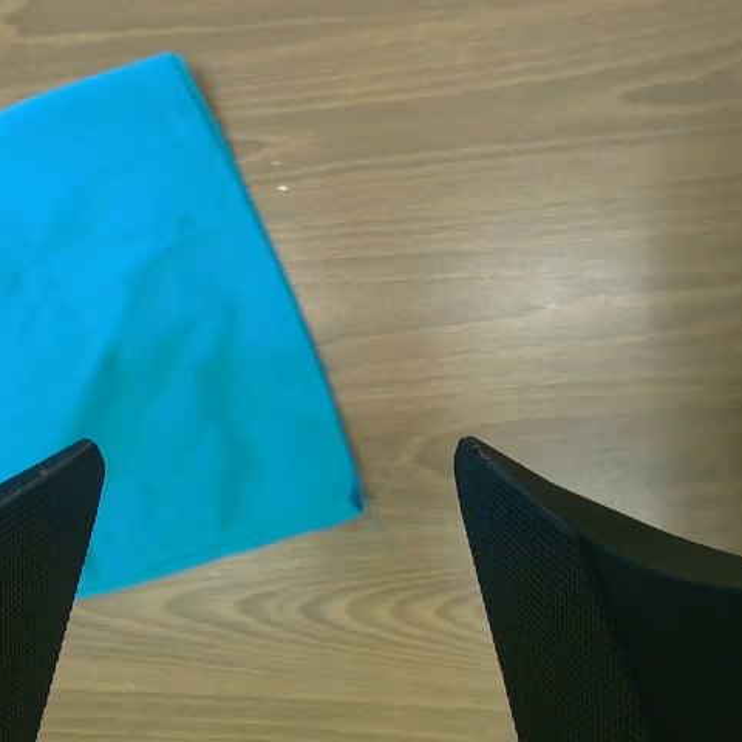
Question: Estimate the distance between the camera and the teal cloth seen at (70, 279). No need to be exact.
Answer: around 28 centimeters

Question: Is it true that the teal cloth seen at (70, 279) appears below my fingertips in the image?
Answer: no

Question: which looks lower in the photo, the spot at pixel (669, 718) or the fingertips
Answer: the spot at pixel (669, 718)

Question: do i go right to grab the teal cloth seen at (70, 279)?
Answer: no

